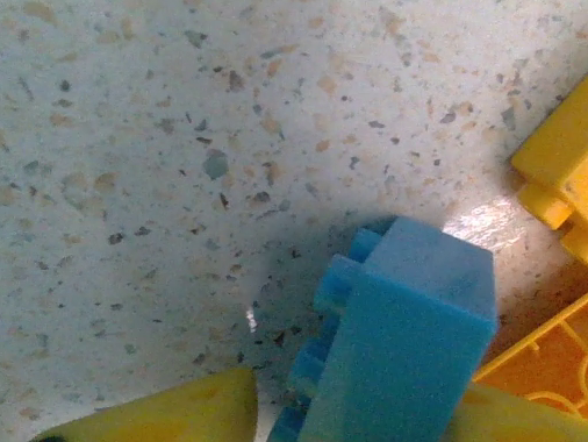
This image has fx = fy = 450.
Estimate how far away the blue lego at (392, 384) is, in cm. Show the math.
Real size ≈ 2.7 cm
Edge pixels: (299, 354), (455, 405)
Apparent size = √((455 - 299)² + (405 - 354)²) = 164 px
Depth = focal length · real size / apparent size = 450 · 2.7 / 164 = 7.4 cm
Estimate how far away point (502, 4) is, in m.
0.076
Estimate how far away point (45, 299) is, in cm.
8.2
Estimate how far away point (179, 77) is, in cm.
7.1
